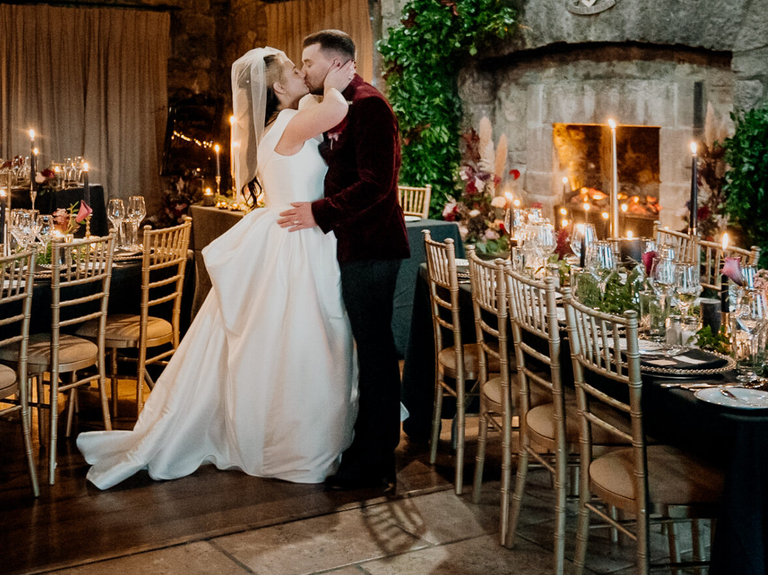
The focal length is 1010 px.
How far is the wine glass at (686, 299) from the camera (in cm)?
313.3
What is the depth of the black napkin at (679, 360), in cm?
291.0
